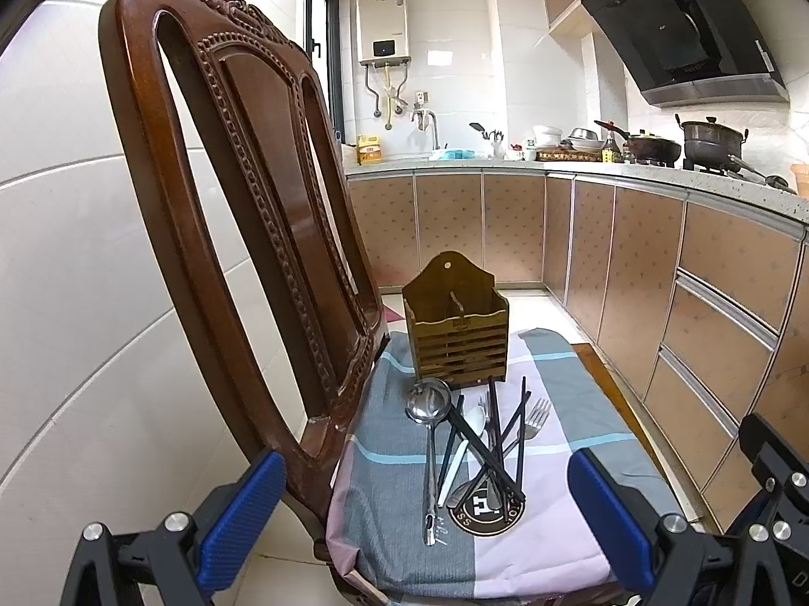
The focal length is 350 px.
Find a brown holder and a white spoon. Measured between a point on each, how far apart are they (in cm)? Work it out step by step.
Brown holder: pixel (457, 318), depth ≈ 46.0 cm
White spoon: pixel (476, 417), depth ≈ 46.7 cm
Difference across the image ≈ 13.7 cm
Depth difference = 46.7 - 46.0 = 0.7 cm
Straight-line distance = √(difference across the image² + depth difference²) = √(13.7² + 0.7²) = 13.7 cm
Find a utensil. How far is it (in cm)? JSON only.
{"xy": [429, 402], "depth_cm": 47.6}
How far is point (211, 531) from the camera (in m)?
0.06
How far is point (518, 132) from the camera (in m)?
1.71
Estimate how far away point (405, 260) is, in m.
1.96
